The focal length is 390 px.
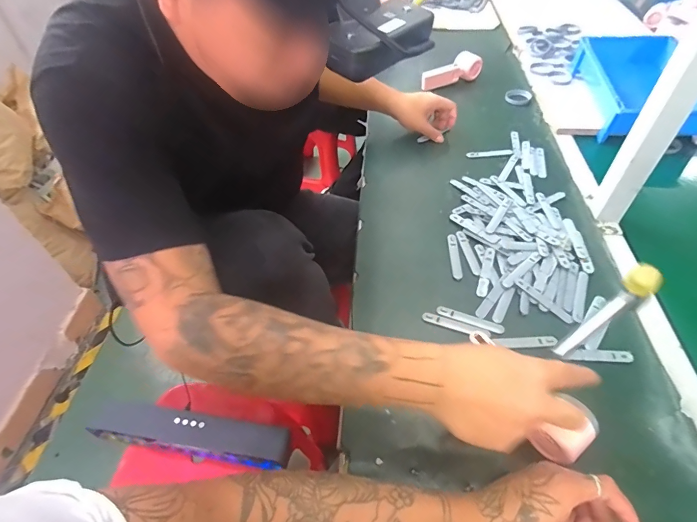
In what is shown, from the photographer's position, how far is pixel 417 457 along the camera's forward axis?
45.3 centimetres

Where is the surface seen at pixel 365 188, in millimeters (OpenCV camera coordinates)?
(32, -138, 755)

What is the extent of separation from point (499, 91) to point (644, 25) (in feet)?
1.88

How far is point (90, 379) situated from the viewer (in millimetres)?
1252

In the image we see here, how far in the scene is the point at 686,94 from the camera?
49.9 centimetres

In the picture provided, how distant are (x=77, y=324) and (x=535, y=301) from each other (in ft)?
4.71

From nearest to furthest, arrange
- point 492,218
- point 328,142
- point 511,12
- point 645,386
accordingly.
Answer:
point 645,386 < point 492,218 < point 511,12 < point 328,142

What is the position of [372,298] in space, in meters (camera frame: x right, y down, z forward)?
(0.037, 0.057, 0.593)

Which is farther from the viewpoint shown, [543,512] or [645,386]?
[645,386]

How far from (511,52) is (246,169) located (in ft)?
2.93

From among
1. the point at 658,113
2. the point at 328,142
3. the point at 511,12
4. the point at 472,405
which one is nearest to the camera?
the point at 472,405

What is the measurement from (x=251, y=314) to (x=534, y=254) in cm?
46.5

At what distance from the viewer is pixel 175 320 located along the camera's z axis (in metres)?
0.35

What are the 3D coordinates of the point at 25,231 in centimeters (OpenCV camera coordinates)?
(-104.1, -9.5, 127.5)

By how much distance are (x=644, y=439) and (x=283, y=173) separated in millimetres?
626

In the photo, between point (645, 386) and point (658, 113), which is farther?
point (658, 113)

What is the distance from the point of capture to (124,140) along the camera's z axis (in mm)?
426

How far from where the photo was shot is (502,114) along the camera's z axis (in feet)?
2.96

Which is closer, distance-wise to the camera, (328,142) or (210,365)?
(210,365)

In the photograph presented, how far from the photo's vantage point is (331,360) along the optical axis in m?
0.34

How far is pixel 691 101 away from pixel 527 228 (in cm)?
25.3

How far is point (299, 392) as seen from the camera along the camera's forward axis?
13.62 inches

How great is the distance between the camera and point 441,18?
129.9 centimetres
